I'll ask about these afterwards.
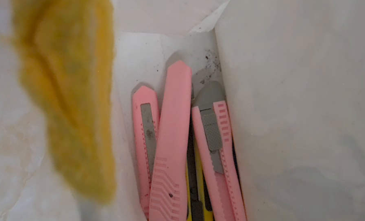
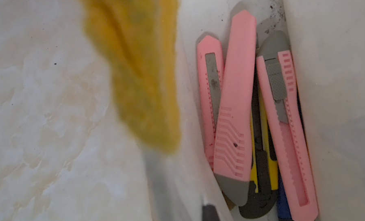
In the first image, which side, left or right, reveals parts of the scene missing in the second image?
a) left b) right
b)
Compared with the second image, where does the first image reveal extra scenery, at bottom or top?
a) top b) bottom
a)
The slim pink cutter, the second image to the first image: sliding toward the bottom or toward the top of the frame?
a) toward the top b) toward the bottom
b)
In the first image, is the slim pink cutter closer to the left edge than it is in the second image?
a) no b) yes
b)
